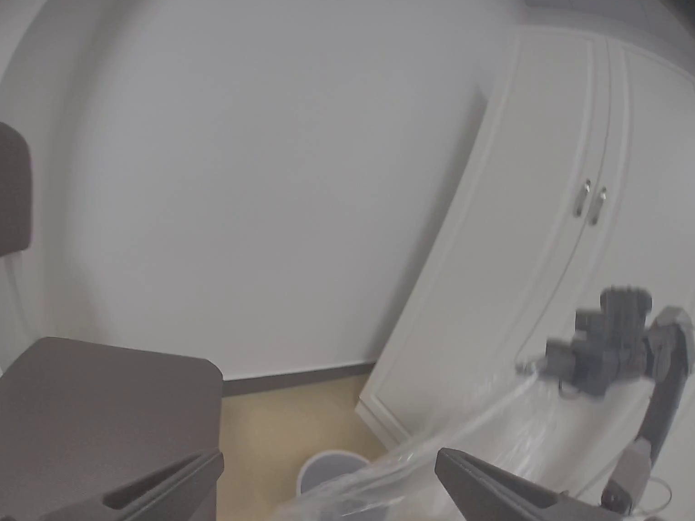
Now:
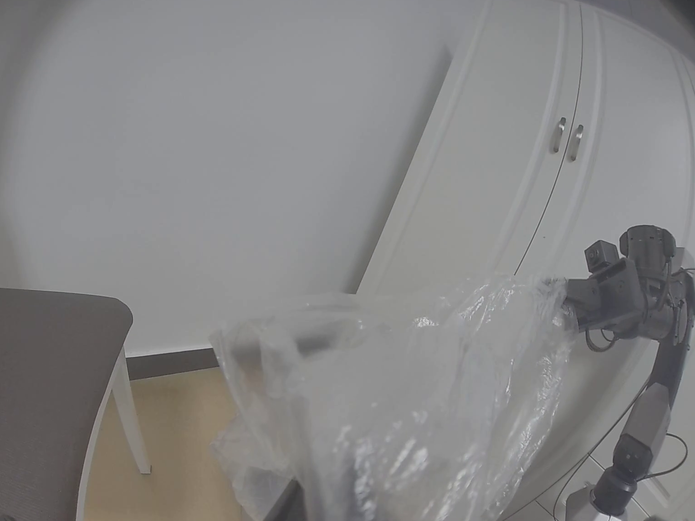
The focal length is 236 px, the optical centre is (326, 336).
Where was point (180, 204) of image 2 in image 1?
[241, 259]
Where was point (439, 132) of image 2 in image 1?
[471, 189]
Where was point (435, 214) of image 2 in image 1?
[465, 270]
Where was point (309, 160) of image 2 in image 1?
[352, 215]
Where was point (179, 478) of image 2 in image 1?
[233, 491]
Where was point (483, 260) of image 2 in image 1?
[506, 317]
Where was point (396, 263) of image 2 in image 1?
[429, 311]
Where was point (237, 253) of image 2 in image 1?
[288, 299]
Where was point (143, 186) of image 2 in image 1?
[209, 245]
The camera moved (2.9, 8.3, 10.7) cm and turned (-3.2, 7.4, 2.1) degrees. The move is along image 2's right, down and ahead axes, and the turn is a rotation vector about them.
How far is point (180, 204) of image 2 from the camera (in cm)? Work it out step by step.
Match in image 1: (241, 259)
Lens distortion: too large to triangulate
Depth by eye ~ 48.1 cm
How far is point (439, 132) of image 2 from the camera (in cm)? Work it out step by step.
Match in image 1: (471, 189)
Lens distortion: too large to triangulate
Depth by eye ~ 51.1 cm
